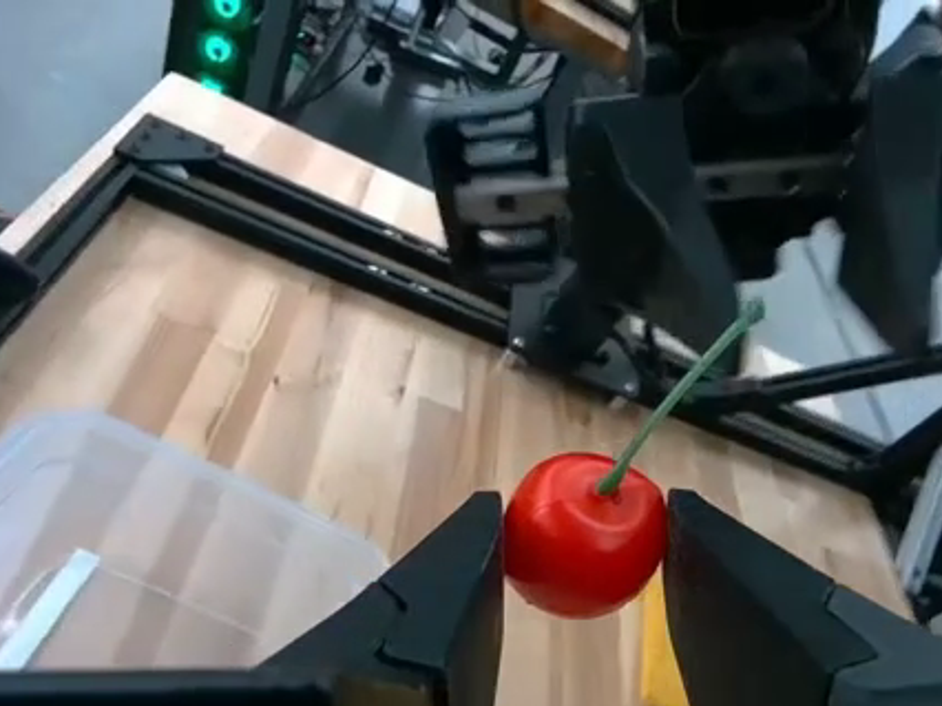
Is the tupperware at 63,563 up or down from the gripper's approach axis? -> down
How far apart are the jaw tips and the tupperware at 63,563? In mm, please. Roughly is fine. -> about 337 millimeters
